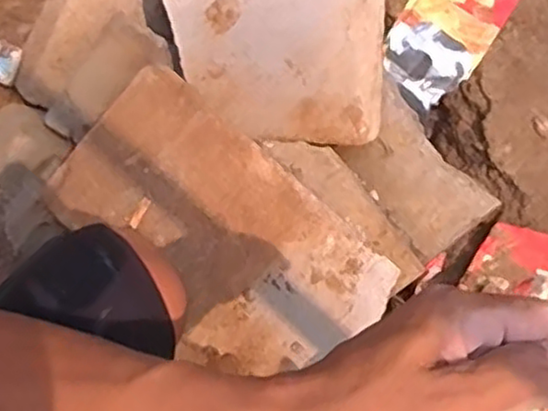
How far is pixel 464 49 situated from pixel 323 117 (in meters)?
0.23

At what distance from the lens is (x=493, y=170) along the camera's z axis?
856 mm

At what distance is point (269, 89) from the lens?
77.3 cm

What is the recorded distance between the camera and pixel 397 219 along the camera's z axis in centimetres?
81.0

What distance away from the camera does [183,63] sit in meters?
0.80

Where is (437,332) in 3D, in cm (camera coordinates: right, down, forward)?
(6.7, 5.2, 28.9)

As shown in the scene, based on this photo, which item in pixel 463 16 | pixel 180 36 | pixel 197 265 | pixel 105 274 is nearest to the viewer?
pixel 105 274

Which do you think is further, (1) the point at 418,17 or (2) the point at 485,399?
(1) the point at 418,17

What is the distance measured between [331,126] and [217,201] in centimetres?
15.0

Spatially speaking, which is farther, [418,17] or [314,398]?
[418,17]

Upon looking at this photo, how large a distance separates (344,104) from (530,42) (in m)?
0.29

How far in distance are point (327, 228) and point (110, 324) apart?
1.084 ft

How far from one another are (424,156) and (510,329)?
50.7cm

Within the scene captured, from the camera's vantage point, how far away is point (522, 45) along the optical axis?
0.88 m

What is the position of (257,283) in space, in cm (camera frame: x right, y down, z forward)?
(-1.7, 7.8, 70.6)

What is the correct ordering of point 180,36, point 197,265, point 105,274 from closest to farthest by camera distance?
point 105,274
point 197,265
point 180,36

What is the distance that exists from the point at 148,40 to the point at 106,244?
453mm

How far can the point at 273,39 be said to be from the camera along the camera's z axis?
2.490ft

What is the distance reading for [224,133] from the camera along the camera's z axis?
2.397 ft

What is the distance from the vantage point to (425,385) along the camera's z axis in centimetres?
27.6

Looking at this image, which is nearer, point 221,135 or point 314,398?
point 314,398

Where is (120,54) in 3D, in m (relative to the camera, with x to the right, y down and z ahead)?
(-0.180, -0.176, 0.829)

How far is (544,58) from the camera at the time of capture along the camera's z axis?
2.847 feet
